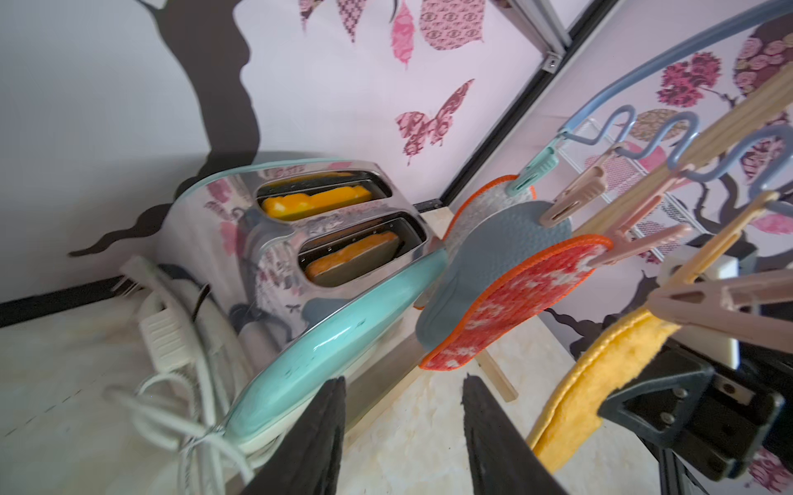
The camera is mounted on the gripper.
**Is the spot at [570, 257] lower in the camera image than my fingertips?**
no

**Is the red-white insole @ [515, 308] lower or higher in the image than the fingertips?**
higher

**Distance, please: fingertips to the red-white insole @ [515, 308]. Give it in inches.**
approx 6.7 in

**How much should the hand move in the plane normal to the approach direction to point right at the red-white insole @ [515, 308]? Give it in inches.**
right by 3.9 in; down by 2.7 in

